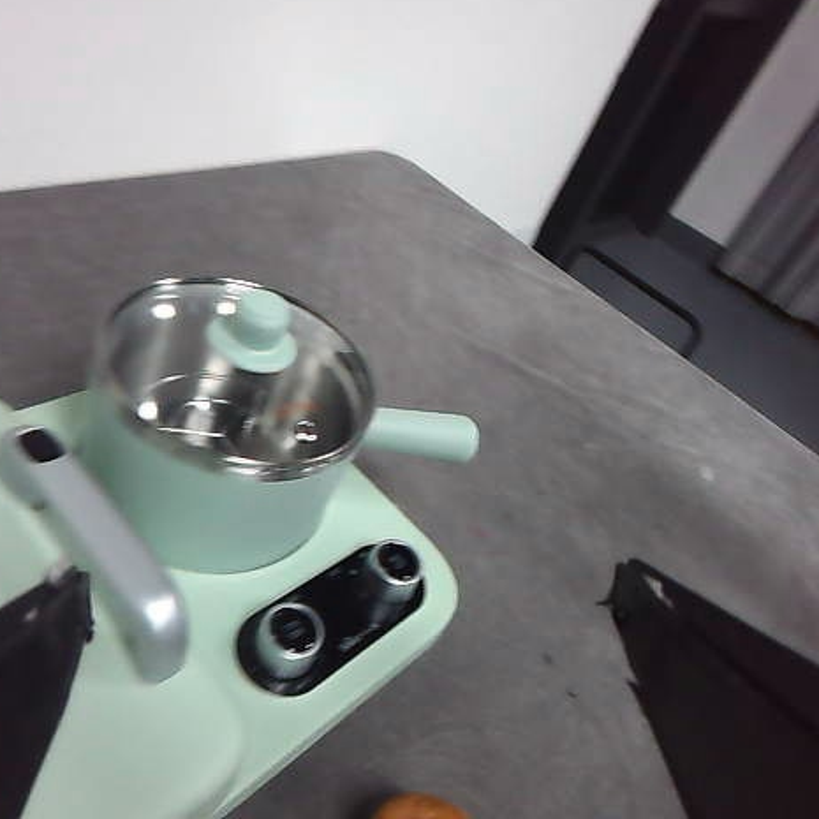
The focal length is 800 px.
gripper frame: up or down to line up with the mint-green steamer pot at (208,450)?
It's down.

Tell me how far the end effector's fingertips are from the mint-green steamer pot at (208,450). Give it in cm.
roughly 27.8 cm

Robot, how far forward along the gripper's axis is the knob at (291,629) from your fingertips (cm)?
The knob at (291,629): 23.9 cm.

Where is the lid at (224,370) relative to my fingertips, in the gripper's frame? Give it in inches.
You'd move 2.8 in to the left, 2.6 in down and 11.8 in forward.

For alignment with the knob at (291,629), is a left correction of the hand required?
yep

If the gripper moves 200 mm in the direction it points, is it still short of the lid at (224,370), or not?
yep

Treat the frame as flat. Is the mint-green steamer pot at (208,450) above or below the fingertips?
In the frame, the mint-green steamer pot at (208,450) is above the fingertips.

